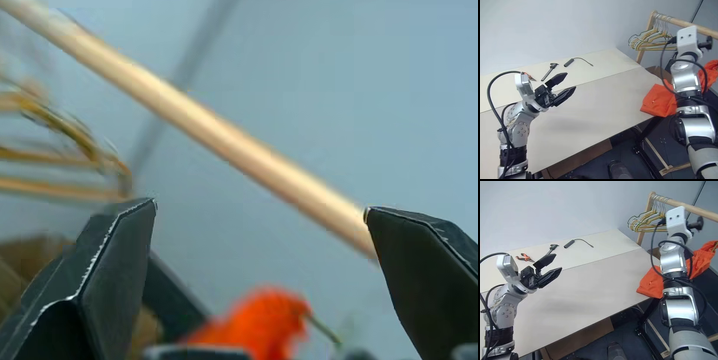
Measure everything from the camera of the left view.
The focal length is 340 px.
**Question:** Quick check: how far is the point at x=381, y=233 from the point at x=476, y=332? (in centimetres)
**Answer:** 3.8

**Question:** Checking: how far is the point at x=412, y=235 from my camera right now? (in centimetres)
**Answer:** 8.1

**Question:** What is the depth value of the point at x=346, y=357? (in centimetres)
**Answer:** 5.9

